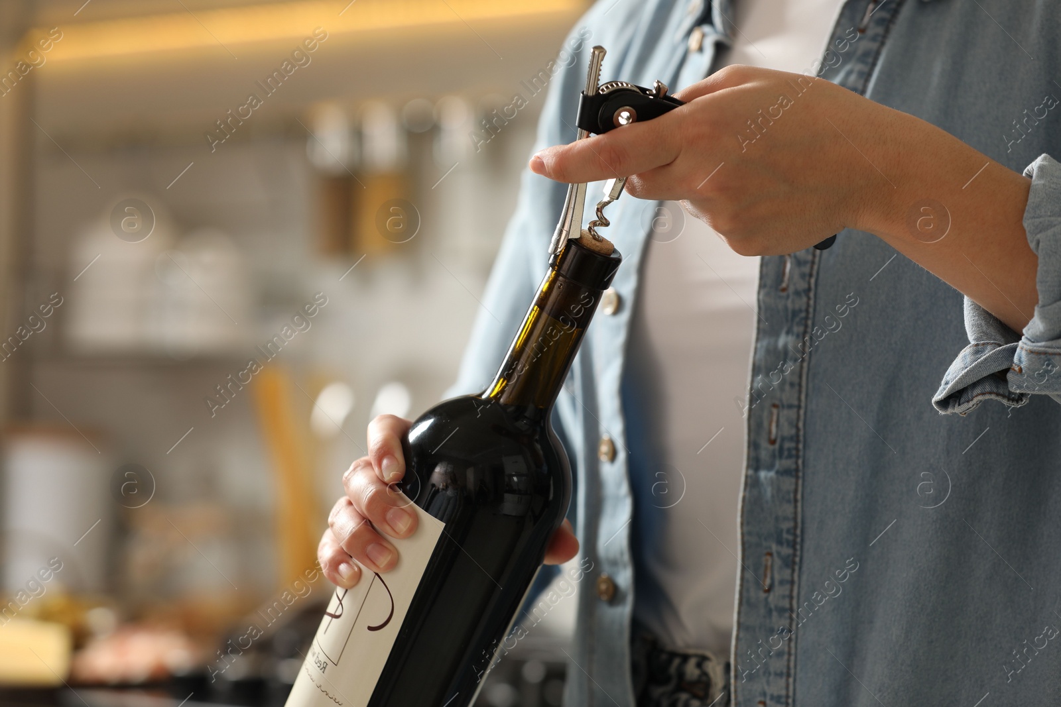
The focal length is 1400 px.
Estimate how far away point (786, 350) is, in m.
0.71
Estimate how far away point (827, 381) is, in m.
0.70
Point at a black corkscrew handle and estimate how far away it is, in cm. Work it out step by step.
Location: (632, 110)
Edge pixels: (583, 91), (834, 235)
Size in pixels = sqrt((834 - 583)^2 + (235 - 91)^2) = 289 px
Real size: about 12.0 cm
Distance = focal length * real size / size in pixels = 1400 * 12.0 / 289 = 58.1 cm
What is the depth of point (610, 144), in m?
0.57
